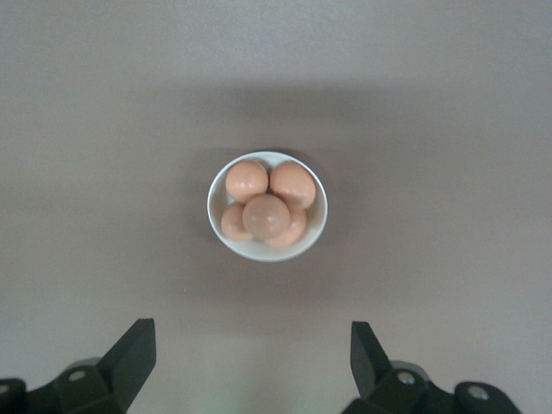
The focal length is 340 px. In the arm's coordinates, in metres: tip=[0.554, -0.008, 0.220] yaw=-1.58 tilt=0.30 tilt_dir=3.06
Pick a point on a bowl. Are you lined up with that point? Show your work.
Bowl: at (316, 227)
Going straight down, the gripper lands at: (267, 209)
Offset right in the picture ≈ 0.047 m
Offset up in the picture ≈ -0.037 m
Picture right, in the arm's axes = (cos(yaw), sin(yaw)) = (cos(-1.58), sin(-1.58)) = (-0.009, -1.000)
Picture up, in the arm's axes = (-sin(yaw), cos(yaw)) = (1.000, -0.009)
Move = offset right × picture right + offset up × picture up = 0.047 × (-0.009, -1.000) + (-0.037) × (1.000, -0.009) = (-0.037, -0.047) m
Goal = tip + move = (0.554, -0.008) + (-0.037, -0.047) = (0.517, -0.055) m
Length of the move = √((-0.037)² + (-0.047)²) = 0.060 m
Lined up (within 0.02 m)? 0.060 ≥ 0.02, so no
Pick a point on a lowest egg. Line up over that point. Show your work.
Lowest egg: at (251, 203)
Going straight down, the gripper lands at: (267, 209)
Offset right in the picture ≈ -0.015 m
Offset up in the picture ≈ 0.002 m
Picture right, in the arm's axes = (cos(yaw), sin(yaw)) = (cos(-1.58), sin(-1.58)) = (-0.009, -1.000)
Picture up, in the arm's axes = (-sin(yaw), cos(yaw)) = (1.000, -0.009)
Move = offset right × picture right + offset up × picture up = -0.015 × (-0.009, -1.000) + 0.002 × (1.000, -0.009) = (0.002, 0.015) m
Goal = tip + move = (0.554, -0.008) + (0.002, 0.015) = (0.556, 0.007) m
Length of the move = √(0.002² + 0.015²) = 0.015 m
Lined up before the move (within 0.02 m)? 0.015 < 0.02, so yes
